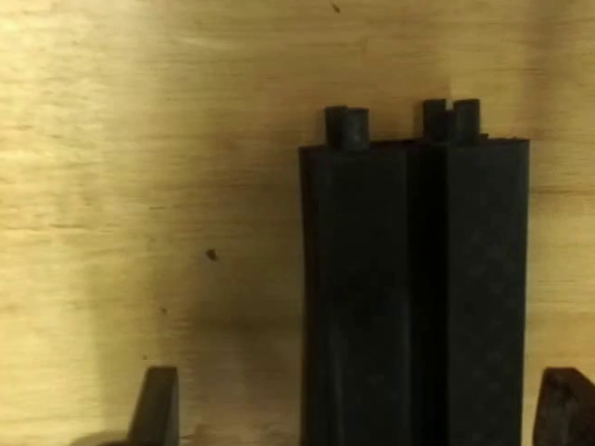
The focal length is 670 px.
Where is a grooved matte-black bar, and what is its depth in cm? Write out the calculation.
Position in the image: (416, 203)
Edge pixels: (305, 323), (523, 322)
Apparent size = sqrt((523 - 305)**2 + (323 - 322)**2) = 218 px
Real size ~ 6.9 cm
Depth = focal length * real size / apparent size = 670 * 6.9 / 218 = 21.2 cm
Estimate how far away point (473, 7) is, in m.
0.232
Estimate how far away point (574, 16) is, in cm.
23.5
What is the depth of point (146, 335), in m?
0.255
